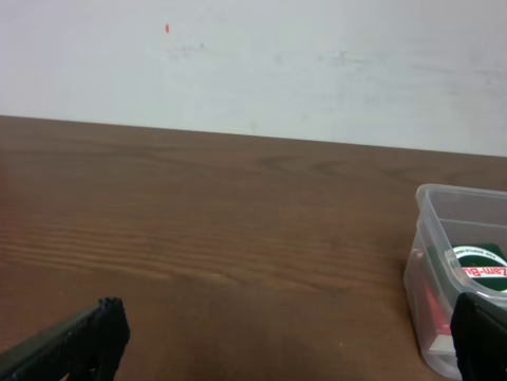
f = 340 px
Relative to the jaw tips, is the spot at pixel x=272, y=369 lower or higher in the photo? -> lower
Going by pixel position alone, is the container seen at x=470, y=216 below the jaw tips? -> no
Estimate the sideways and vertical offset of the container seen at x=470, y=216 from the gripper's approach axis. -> 0.173 meters to the right, 0.085 meters down
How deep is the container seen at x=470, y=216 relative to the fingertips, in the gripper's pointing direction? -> about 0.199 meters
